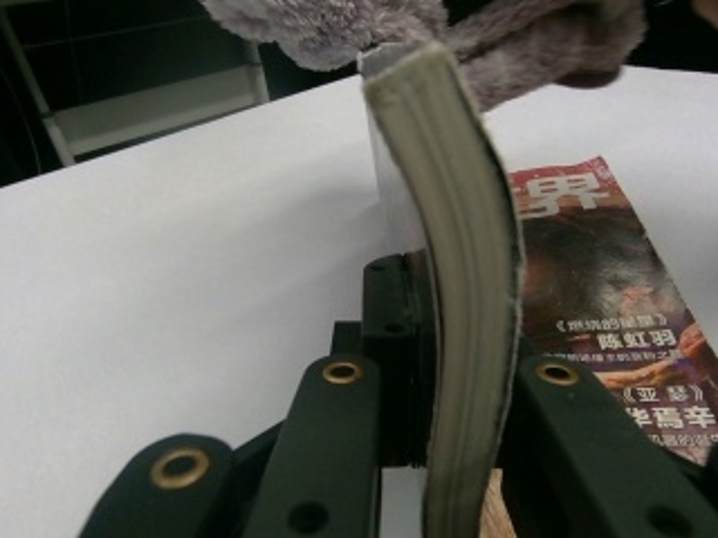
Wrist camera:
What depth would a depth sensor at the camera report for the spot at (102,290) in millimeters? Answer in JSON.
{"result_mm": 248}
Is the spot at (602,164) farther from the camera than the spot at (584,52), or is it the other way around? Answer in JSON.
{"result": "spot at (602,164)"}
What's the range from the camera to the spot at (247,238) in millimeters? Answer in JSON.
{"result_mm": 278}
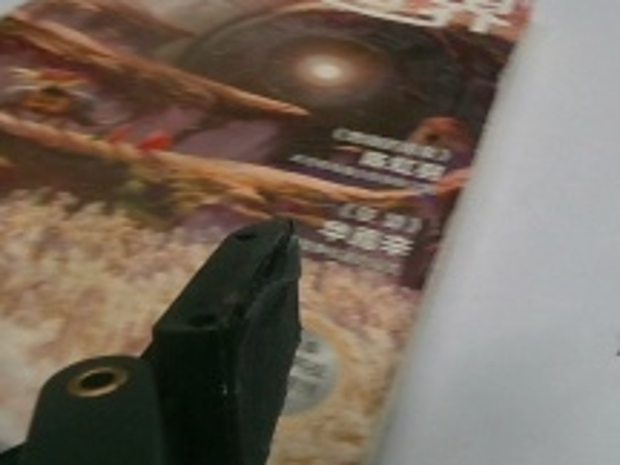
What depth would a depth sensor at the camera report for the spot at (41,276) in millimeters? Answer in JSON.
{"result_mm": 166}
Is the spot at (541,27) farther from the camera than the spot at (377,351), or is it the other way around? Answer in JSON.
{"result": "spot at (541,27)"}
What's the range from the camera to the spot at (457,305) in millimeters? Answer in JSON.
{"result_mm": 170}
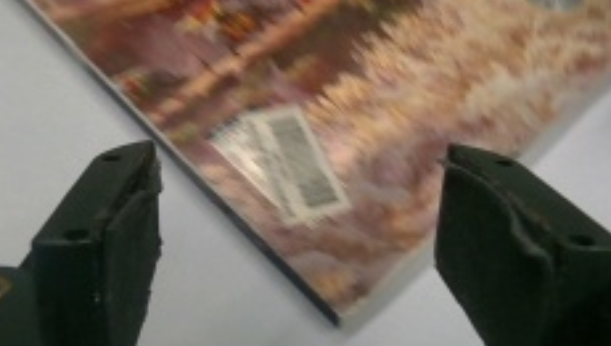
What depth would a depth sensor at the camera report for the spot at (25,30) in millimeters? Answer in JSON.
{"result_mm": 194}
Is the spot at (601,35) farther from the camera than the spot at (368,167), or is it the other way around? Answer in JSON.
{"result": "spot at (601,35)"}
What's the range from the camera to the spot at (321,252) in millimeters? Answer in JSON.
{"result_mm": 156}
